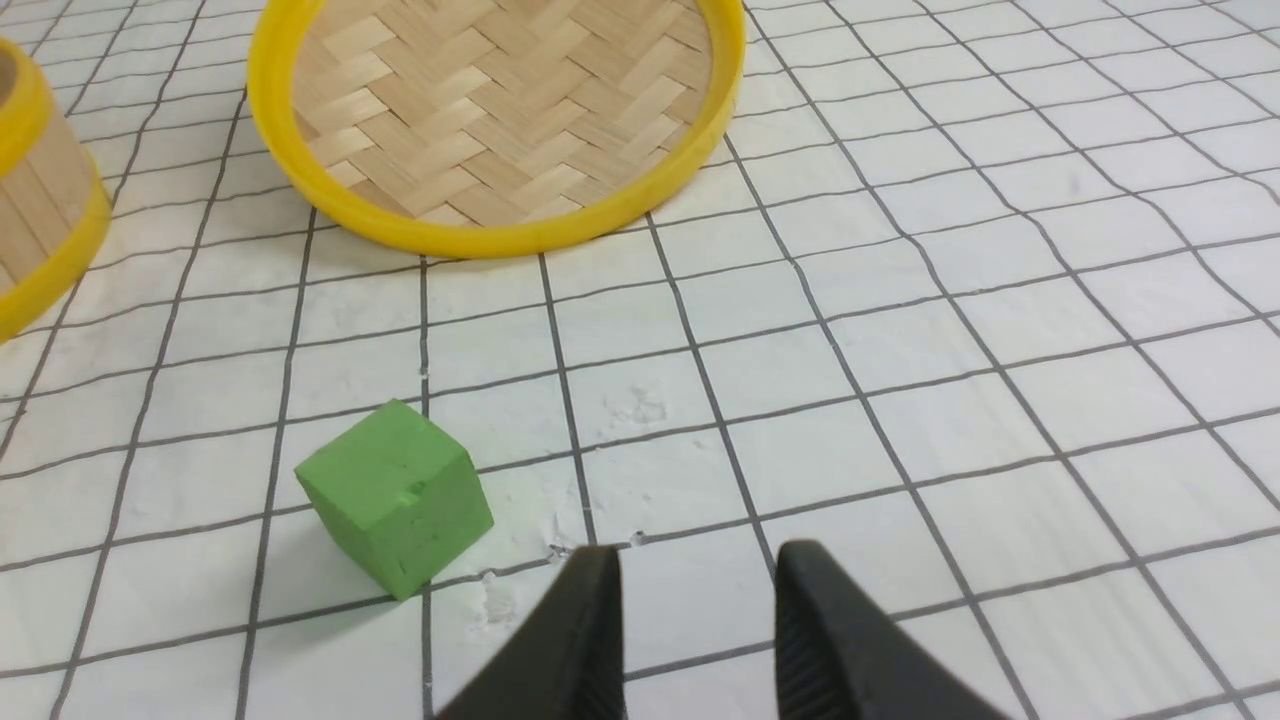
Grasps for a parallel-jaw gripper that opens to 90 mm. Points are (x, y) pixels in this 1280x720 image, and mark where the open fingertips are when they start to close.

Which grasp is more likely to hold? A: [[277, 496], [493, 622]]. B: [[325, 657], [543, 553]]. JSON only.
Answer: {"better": "A", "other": "slips"}

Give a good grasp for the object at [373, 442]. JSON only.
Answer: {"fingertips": [[293, 557], [494, 468]]}

